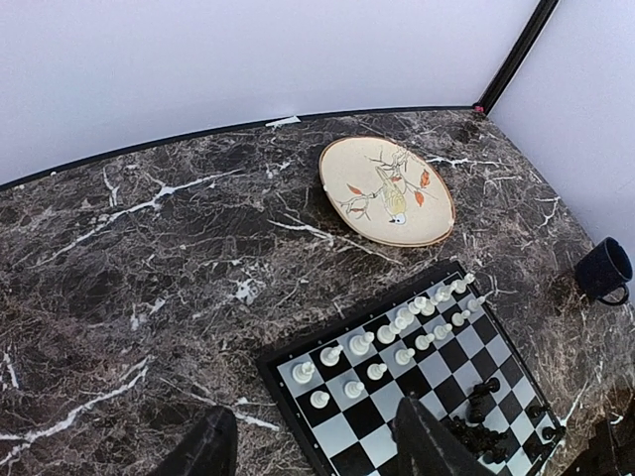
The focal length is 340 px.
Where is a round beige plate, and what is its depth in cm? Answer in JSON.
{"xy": [389, 195], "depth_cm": 45.5}
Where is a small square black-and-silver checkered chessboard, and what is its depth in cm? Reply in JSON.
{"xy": [344, 438], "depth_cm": 26.5}
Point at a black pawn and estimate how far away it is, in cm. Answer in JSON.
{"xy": [537, 411], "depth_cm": 30.5}
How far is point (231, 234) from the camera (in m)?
0.38
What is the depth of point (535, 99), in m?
0.67
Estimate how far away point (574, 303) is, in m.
0.45
